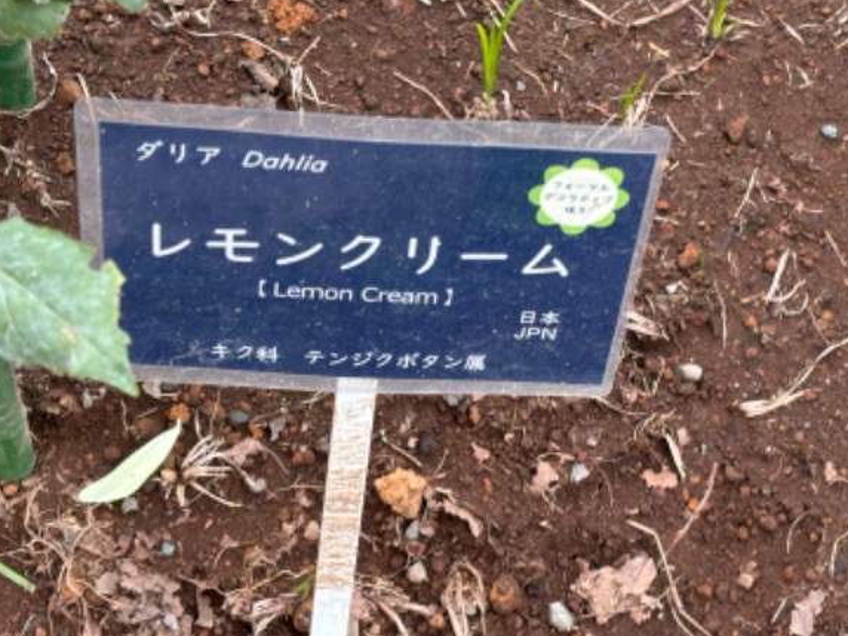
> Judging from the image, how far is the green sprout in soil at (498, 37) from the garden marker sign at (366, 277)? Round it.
About 8 inches
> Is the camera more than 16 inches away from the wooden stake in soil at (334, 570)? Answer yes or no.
Yes
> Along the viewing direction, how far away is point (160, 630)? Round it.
About 29 inches
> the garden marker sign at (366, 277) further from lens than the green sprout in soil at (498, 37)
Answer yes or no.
No
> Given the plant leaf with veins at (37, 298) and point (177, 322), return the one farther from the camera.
Point (177, 322)
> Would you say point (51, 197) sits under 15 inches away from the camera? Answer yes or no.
No
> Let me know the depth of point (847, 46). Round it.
About 36 inches
